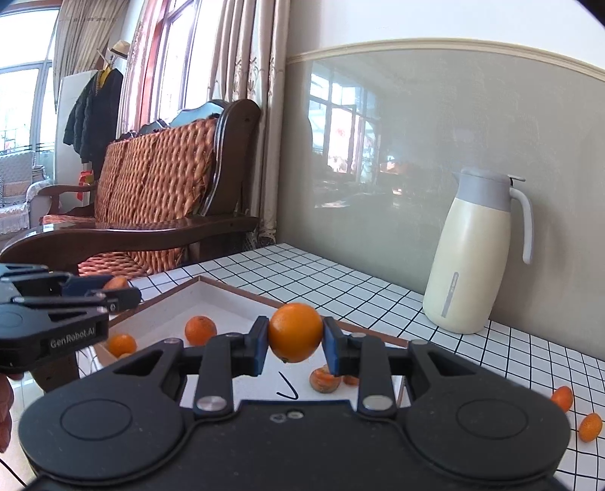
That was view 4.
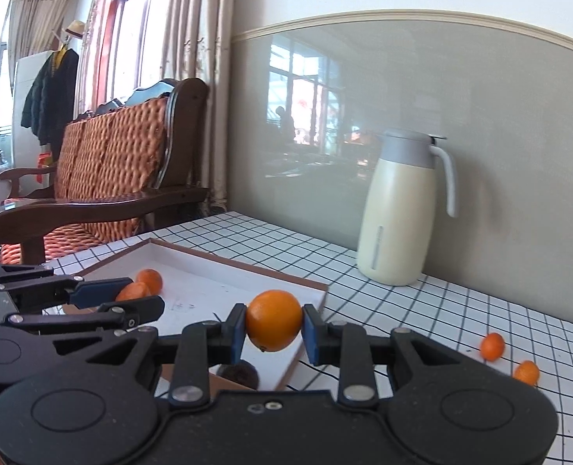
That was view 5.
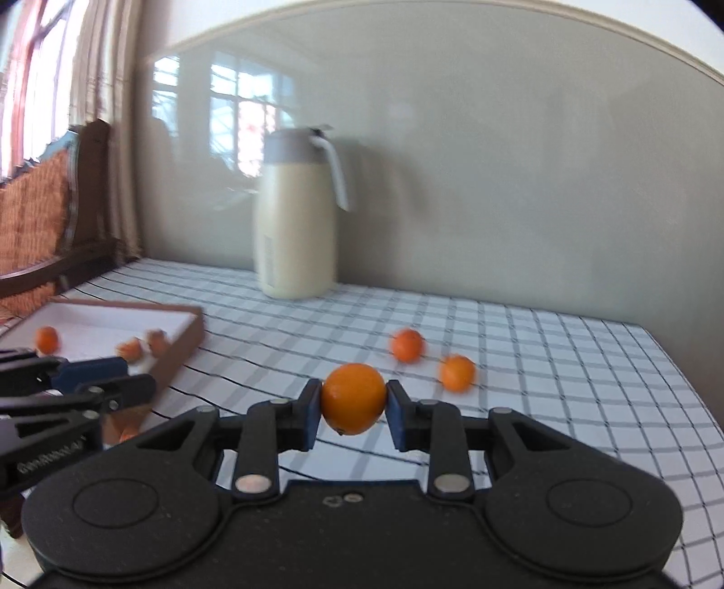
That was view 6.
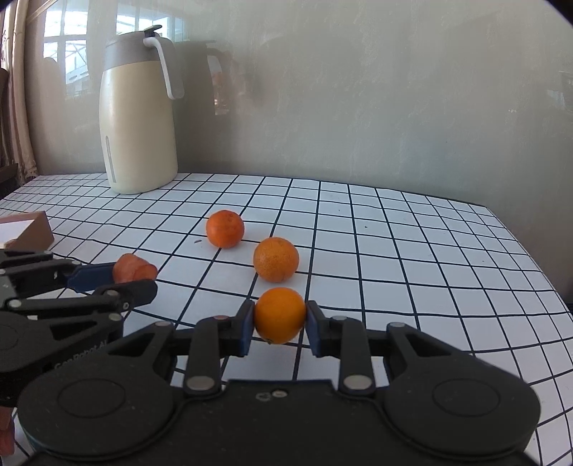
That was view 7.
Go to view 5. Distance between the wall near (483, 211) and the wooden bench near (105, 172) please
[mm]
1243 mm.
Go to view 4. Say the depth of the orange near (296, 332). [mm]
128 mm.
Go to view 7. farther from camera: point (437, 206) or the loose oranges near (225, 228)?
Point (437, 206).
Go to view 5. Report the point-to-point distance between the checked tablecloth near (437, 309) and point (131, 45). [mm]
2225 mm.
